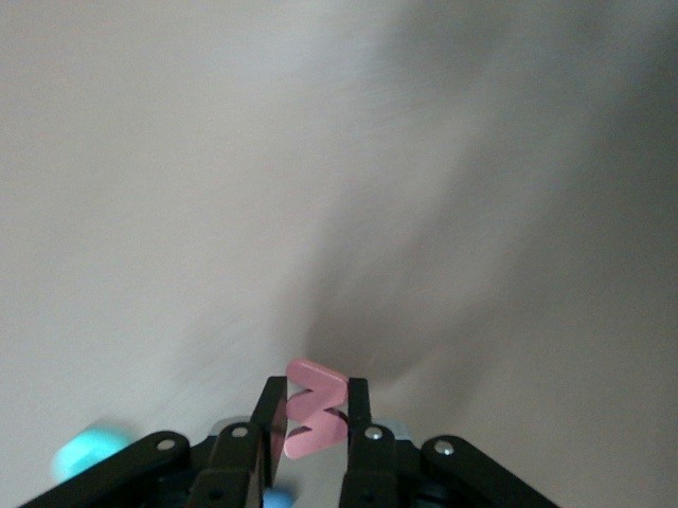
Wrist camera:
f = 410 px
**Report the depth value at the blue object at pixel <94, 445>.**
7.0 in

